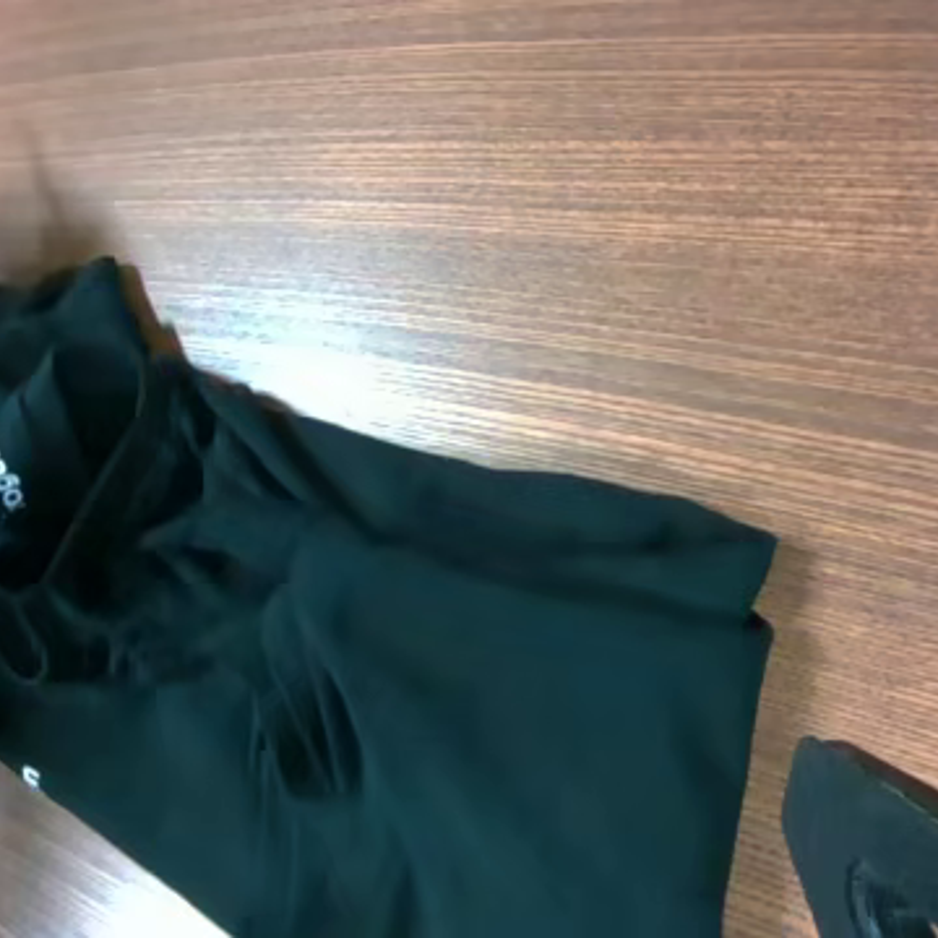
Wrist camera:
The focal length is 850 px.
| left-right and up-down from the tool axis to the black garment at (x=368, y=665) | Left: 0.01 m, down: 0.10 m |
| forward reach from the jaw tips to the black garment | 0.15 m |
